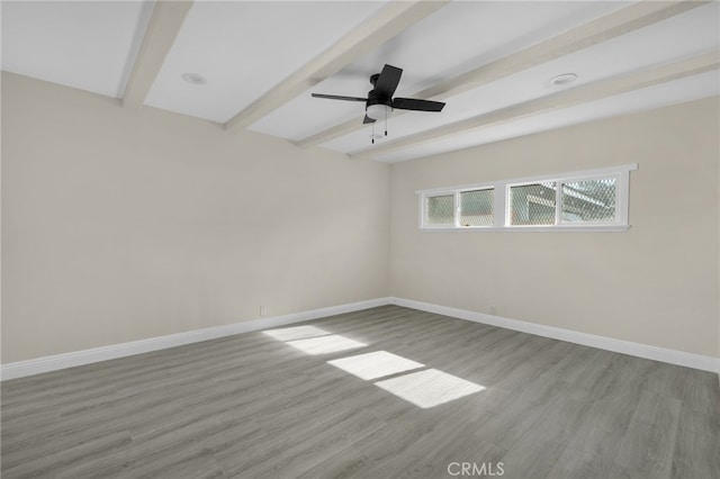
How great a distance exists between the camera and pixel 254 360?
3363 millimetres

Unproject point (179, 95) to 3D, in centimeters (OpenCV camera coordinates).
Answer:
(-186, -149, 331)

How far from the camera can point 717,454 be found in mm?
1942

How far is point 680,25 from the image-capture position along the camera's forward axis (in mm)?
2102

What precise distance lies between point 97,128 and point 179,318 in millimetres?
2204

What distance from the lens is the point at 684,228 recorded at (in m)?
3.31

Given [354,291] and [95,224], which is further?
[354,291]

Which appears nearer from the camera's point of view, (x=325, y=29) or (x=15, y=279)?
(x=325, y=29)

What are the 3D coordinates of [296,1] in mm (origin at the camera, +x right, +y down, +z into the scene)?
(-387, -1447, 1958)

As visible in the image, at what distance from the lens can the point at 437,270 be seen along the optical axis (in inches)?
216

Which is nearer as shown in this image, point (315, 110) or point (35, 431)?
point (35, 431)

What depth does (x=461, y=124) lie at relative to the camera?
3.94 meters

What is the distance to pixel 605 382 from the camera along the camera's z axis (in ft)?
9.50

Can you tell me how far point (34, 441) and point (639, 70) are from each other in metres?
5.16

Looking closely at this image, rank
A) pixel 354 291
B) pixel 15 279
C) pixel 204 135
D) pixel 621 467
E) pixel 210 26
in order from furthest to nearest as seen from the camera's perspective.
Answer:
pixel 354 291 → pixel 204 135 → pixel 15 279 → pixel 210 26 → pixel 621 467

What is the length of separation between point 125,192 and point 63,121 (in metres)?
0.80

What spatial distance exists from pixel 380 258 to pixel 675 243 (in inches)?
158

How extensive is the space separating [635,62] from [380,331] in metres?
3.78

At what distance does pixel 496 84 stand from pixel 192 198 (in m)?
3.54

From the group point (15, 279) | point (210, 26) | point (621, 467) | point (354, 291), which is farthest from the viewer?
point (354, 291)

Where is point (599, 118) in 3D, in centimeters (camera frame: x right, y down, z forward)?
(280, -141, 377)

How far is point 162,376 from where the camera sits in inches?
117

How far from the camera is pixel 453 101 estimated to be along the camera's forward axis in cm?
333
